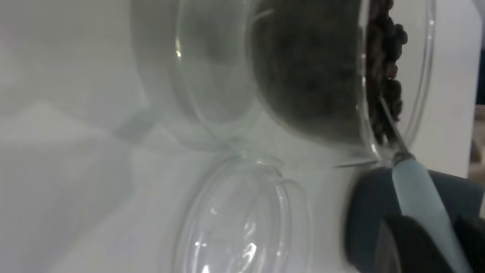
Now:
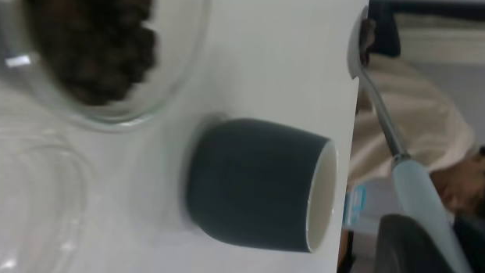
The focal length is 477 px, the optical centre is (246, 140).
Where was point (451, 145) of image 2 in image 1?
out of view
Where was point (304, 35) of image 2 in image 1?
[430, 87]
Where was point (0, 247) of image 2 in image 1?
[236, 267]
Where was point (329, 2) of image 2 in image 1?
[449, 56]
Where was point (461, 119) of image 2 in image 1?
out of view
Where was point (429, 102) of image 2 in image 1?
out of view
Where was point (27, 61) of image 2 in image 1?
moved
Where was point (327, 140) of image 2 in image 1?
out of view
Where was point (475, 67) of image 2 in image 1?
out of view
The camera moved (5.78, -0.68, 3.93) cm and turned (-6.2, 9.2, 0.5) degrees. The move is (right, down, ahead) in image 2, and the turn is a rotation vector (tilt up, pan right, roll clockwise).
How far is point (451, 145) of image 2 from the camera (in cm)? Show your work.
Same point in image 1: out of view, so can't triangulate
Depth by eye: about 116.5 cm
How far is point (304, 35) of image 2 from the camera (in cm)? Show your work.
Same point in image 1: (430, 87)
Lens distortion: small
Without the rotation = (430, 87) rotated by (6.2, -9.2, -0.5) degrees = (348, 36)
Parallax in x = 348 - 304 = 44 px
Pixels from centre = 348 - 246 = 102 px
Depth = (focal length * move right - pixels from centre * move ahead) / parallax = (477 * 5.78 - 102 * 3.93) / 44 = (2757.06 - 400.86) / 44 = 2356.2 / 44 = 53.5 cm
